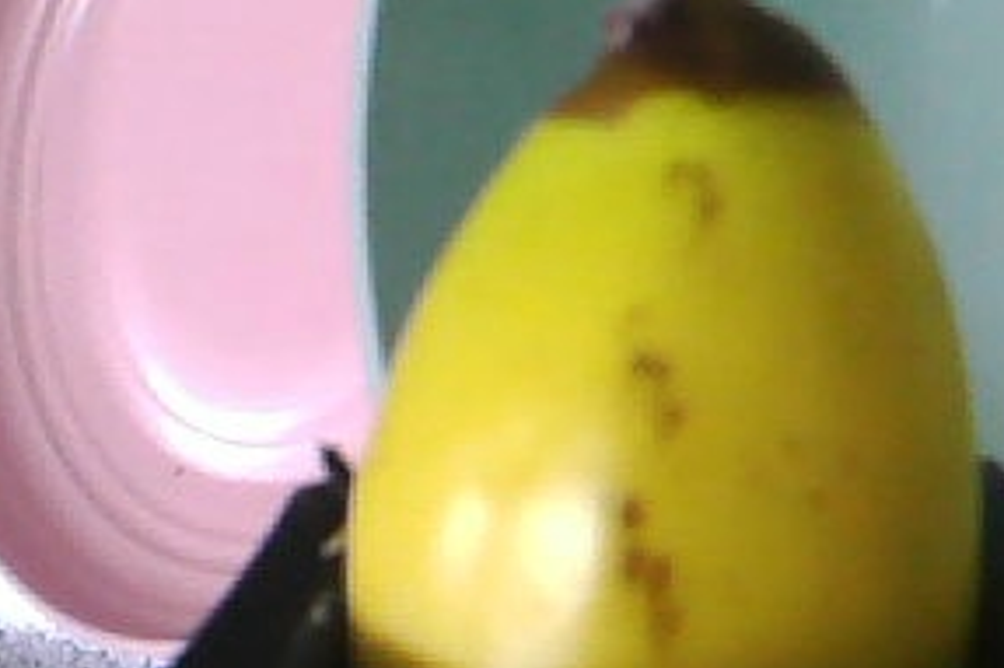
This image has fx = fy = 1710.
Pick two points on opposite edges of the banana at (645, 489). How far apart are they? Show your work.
Actual size ≈ 3.5 cm
Endpoints: (355, 489), (977, 489)
Apparent size = 977 − 355 = 622 px
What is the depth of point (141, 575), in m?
0.346
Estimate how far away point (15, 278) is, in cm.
39.7
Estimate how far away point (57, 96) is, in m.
0.407
